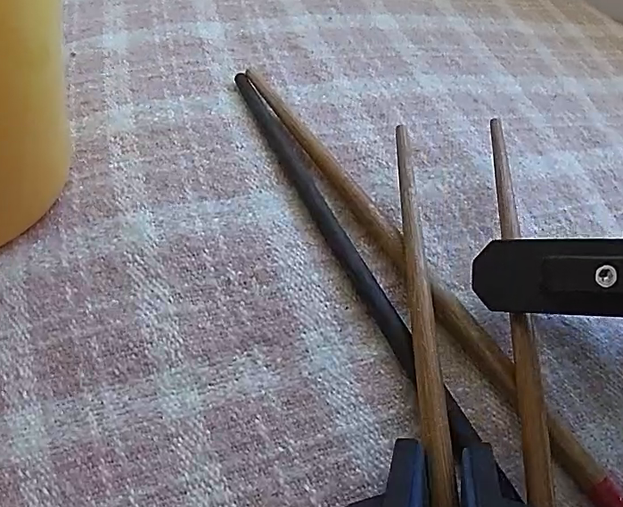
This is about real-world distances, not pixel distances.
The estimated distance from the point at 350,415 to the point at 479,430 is 3.3 cm.
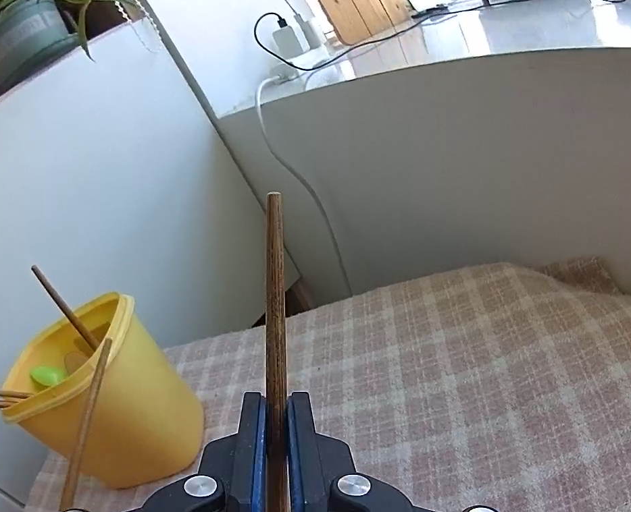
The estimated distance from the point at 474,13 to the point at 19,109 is 70.7 cm.
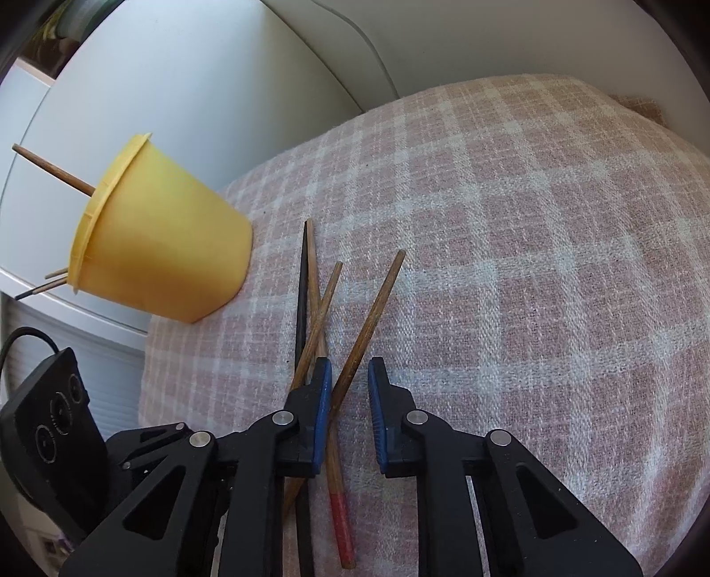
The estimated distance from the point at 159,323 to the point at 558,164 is 44.1 cm.
